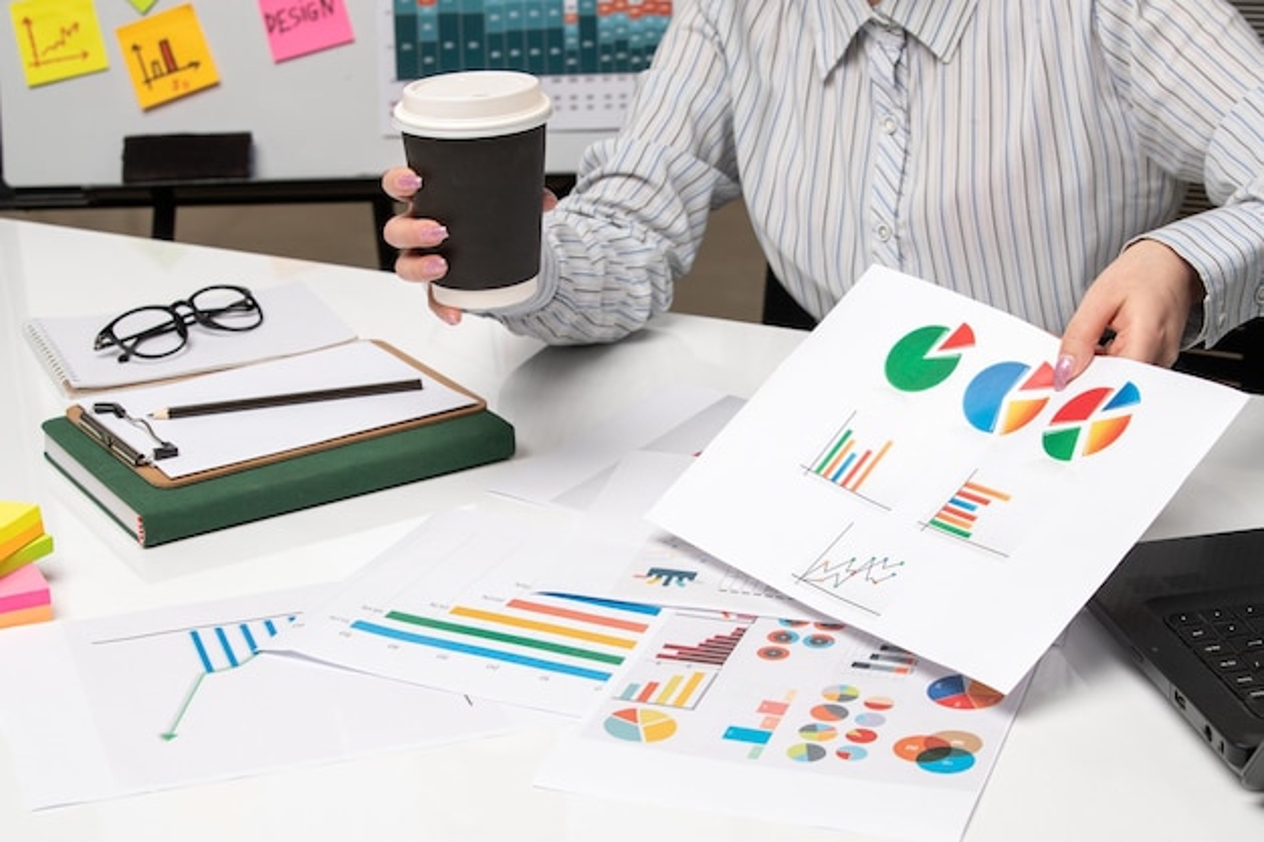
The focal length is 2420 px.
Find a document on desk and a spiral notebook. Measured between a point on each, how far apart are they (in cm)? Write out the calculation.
Document on desk: pixel (943, 475), depth ~ 131.1 cm
Spiral notebook: pixel (196, 356), depth ~ 162.3 cm
Gap in the image plane ~ 46.6 cm
Depth gap = 162.3 - 131.1 = 31.2 cm
Distance = sqrt(gap in the image plane**2 + depth gap**2) = sqrt(46.6**2 + 31.2**2) = 56.1 cm
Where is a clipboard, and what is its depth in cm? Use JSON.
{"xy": [273, 457], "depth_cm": 142.7}
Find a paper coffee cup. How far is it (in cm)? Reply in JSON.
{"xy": [479, 178], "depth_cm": 133.5}
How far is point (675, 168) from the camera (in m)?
1.700
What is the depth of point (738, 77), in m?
1.722
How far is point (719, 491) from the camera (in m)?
1.357
